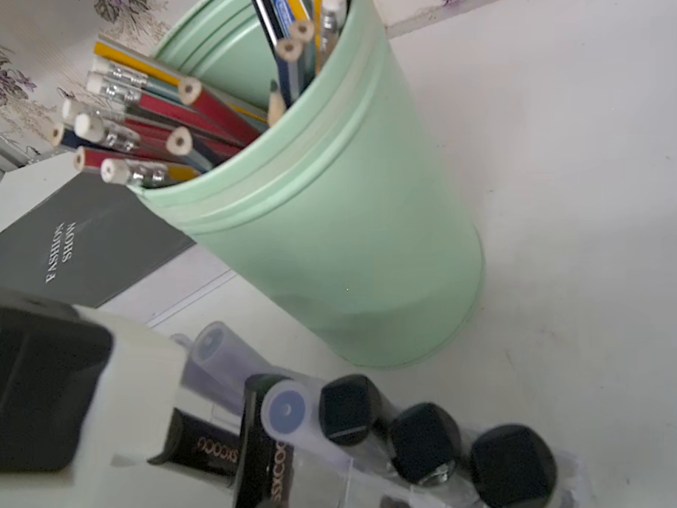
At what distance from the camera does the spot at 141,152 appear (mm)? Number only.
163
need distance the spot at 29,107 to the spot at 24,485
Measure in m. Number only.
0.610
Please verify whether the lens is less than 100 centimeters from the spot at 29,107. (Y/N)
Y
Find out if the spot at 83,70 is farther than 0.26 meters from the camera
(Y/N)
Y
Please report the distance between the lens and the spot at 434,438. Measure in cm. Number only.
13.2
